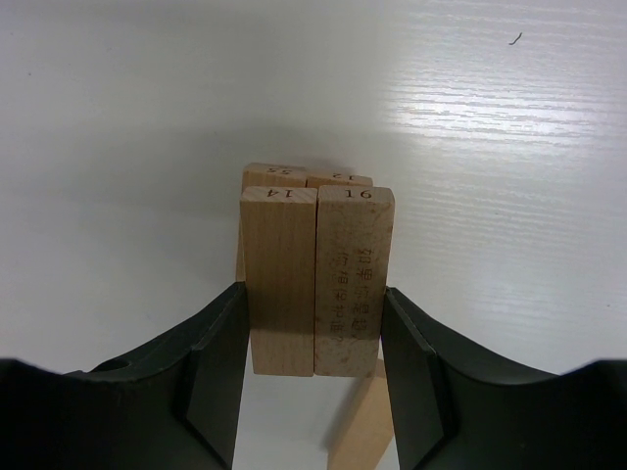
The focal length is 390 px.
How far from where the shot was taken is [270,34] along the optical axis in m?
0.153

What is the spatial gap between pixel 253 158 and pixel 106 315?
0.123 meters

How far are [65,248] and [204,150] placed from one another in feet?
0.308

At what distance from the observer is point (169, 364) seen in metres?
0.072

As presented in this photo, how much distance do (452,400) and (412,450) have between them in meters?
0.037

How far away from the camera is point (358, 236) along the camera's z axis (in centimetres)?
12.4

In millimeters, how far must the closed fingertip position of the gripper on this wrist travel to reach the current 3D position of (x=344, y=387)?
89

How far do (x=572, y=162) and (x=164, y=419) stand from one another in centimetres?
17.5

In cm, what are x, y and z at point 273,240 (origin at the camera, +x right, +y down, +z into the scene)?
(-1.5, 0.0, 12.7)

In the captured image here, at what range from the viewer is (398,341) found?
0.364 feet

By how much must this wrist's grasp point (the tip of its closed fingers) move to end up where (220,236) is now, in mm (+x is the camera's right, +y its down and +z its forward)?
(-45, -23, 37)

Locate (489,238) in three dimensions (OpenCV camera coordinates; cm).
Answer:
(7.7, -0.1, 17.5)

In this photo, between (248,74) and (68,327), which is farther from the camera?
(68,327)

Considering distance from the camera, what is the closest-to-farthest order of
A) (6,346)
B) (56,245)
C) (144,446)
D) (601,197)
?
1. (144,446)
2. (601,197)
3. (56,245)
4. (6,346)

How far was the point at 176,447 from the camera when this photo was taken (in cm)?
7.0

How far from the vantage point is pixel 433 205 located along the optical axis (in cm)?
17.2

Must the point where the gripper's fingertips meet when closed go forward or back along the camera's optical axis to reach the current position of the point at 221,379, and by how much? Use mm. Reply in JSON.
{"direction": "back", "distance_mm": 48}

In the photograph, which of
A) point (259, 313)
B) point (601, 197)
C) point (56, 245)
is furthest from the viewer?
point (56, 245)

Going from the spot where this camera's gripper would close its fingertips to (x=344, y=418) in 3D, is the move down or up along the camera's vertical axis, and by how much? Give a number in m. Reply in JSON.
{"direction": "down", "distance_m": 0.081}

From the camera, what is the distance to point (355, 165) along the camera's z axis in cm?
16.9

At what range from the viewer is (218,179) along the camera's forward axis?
0.176 meters

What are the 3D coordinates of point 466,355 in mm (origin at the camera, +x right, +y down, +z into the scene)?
(30, 24, 80)

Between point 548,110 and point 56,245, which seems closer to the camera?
point 548,110

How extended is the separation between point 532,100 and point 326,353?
130 millimetres

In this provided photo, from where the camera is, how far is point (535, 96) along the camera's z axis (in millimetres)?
153

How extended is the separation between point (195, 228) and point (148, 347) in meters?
0.106
